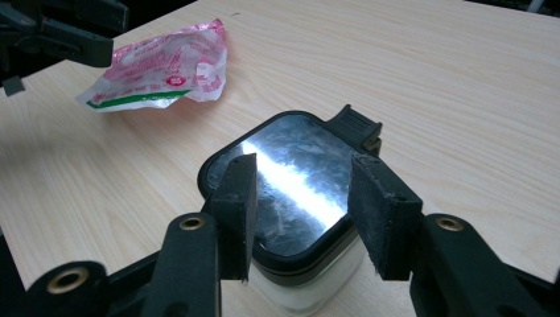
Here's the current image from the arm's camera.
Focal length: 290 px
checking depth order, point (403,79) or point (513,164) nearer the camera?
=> point (513,164)
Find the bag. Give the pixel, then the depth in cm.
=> (165,66), 32.3 cm
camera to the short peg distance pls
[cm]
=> No short peg visible
